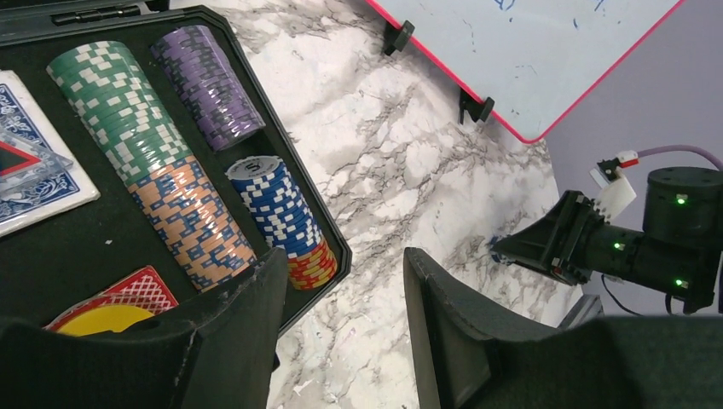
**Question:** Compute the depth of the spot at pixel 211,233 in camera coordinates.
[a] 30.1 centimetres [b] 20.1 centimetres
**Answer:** b

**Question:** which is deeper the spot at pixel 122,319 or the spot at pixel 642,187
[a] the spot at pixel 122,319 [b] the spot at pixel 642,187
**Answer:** b

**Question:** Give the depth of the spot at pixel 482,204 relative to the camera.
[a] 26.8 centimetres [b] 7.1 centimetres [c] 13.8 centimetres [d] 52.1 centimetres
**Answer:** d

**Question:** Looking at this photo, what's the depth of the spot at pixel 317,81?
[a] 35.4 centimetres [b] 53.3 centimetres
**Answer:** a

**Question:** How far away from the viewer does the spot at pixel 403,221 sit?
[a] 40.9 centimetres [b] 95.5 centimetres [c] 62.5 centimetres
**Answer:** a

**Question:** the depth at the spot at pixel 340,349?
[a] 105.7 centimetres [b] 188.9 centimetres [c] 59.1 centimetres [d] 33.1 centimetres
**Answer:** d

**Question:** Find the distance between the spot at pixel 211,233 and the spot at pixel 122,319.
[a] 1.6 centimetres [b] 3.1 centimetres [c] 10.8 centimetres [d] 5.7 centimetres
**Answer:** d

